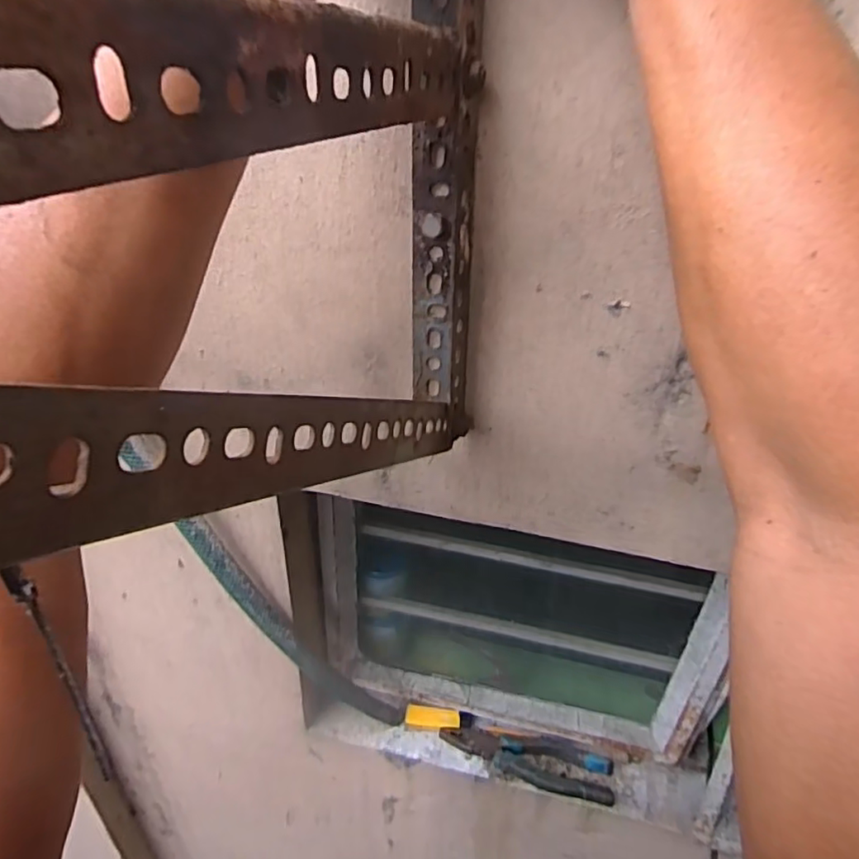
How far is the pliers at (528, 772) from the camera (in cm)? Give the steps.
Edge pixels: (439, 732), (609, 774)
True size parallel to the image plane ≈ 20.9 cm
Apparent size = √((609 − 439)² + (774 − 732)²) = 175 px
Focal length ≈ 580 px
Distance = focal length × true size ÷ apparent size = 580 × 20.9 ÷ 175 = 69.3 cm
